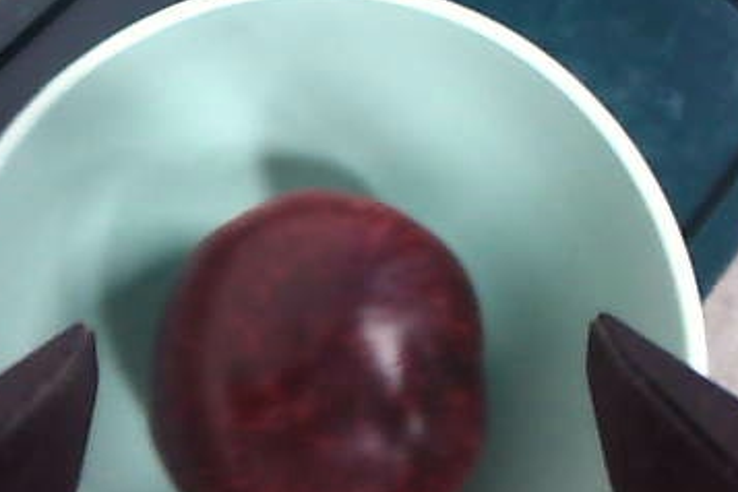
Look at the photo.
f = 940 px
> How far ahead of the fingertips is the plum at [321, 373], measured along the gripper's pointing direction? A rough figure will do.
About 2 centimeters, forward only.
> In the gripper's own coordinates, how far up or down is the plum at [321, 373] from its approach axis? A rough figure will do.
It's 2 centimeters down.
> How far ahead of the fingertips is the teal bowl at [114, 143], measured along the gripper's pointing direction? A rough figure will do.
About 6 centimeters, forward only.
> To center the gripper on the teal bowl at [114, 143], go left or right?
Left, as far as I can tell.
